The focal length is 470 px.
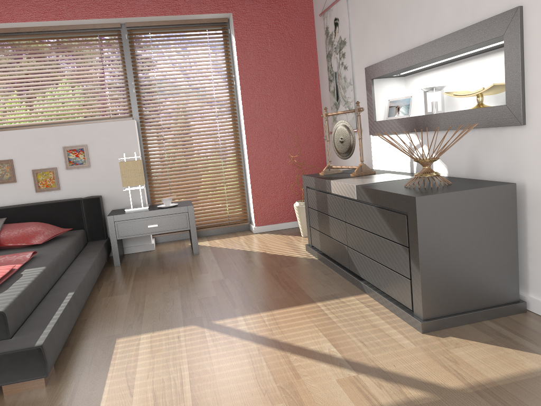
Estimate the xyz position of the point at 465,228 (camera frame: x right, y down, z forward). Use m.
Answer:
(0.86, 0.11, 2.08)

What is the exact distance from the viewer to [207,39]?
4577 millimetres

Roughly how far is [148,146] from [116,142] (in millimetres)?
397

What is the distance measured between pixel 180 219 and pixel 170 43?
5.71ft

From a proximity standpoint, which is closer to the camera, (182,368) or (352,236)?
(182,368)

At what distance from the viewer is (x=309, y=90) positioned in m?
4.62

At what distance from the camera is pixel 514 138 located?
2.17 meters

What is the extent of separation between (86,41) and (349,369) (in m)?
3.81

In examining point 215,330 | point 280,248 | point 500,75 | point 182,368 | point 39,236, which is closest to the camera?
point 182,368

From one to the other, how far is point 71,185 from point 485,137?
335 centimetres

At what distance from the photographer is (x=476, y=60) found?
2724 millimetres

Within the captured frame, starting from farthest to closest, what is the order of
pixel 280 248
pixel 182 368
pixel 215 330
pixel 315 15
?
pixel 315 15, pixel 280 248, pixel 215 330, pixel 182 368

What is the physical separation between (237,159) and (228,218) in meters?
0.60

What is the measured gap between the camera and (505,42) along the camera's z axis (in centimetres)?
212

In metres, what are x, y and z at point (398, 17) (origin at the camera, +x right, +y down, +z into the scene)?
(0.83, -1.20, 3.03)

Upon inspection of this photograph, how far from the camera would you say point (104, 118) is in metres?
4.39

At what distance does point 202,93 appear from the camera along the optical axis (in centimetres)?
458

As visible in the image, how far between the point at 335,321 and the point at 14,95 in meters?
3.65

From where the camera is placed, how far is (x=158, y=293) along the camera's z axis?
120 inches

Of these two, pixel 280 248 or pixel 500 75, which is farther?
pixel 280 248

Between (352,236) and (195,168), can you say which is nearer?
(352,236)

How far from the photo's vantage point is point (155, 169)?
454 centimetres

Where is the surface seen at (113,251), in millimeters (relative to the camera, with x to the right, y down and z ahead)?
(-1287, 401, 3849)
